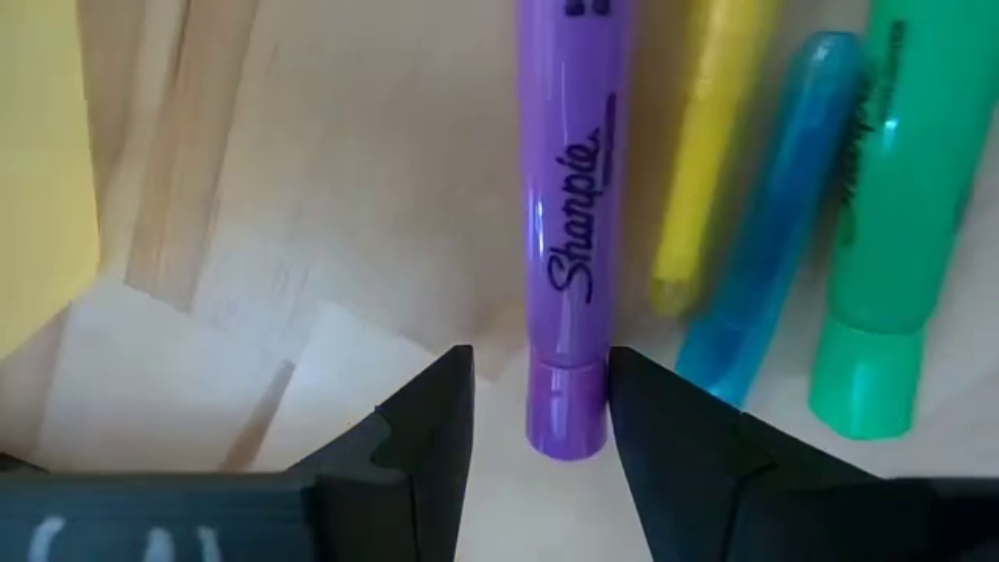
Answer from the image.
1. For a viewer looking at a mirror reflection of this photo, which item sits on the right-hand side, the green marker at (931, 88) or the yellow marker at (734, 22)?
The yellow marker
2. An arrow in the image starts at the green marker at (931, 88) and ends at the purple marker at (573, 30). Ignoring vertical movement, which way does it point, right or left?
Left
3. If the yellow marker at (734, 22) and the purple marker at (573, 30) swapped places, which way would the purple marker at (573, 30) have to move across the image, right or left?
Right
